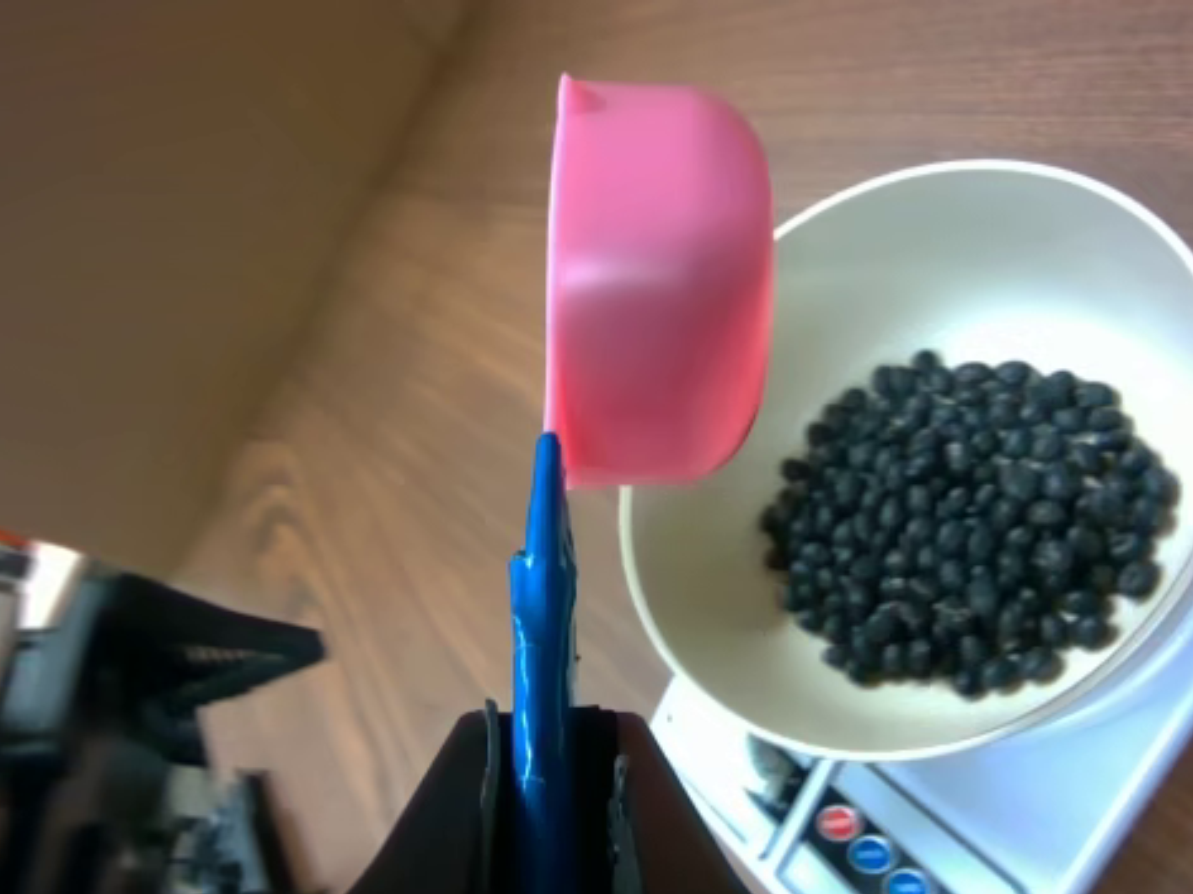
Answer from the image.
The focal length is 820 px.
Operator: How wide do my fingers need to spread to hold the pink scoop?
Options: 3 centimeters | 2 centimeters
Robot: 3 centimeters
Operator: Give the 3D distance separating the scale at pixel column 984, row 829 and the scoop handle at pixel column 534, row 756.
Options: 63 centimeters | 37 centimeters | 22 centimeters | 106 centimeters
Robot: 22 centimeters
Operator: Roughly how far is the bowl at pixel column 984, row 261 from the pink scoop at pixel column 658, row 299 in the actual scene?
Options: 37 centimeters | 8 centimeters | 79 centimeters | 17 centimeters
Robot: 17 centimeters
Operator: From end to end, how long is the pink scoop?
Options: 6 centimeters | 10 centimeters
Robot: 6 centimeters
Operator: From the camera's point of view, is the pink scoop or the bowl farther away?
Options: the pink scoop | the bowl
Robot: the bowl
